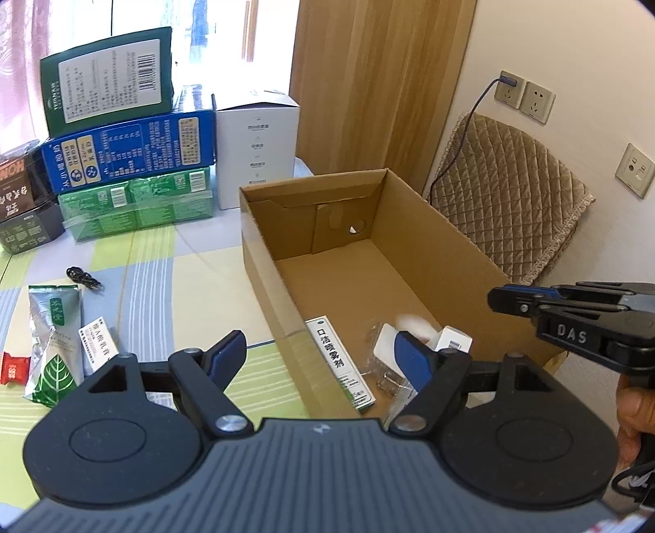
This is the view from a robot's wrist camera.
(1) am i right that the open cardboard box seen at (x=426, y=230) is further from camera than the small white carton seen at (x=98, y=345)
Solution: yes
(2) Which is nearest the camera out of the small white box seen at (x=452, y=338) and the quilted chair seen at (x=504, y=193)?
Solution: the small white box
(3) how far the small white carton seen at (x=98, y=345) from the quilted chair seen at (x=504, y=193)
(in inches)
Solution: approx. 32.3 inches
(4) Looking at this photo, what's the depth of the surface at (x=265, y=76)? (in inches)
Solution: approx. 27.0 inches
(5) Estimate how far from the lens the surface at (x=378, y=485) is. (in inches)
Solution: approx. 1.7 inches
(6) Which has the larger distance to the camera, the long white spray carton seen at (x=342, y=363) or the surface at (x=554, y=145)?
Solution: the surface at (x=554, y=145)
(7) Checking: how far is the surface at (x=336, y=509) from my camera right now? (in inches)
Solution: approx. 1.5 inches
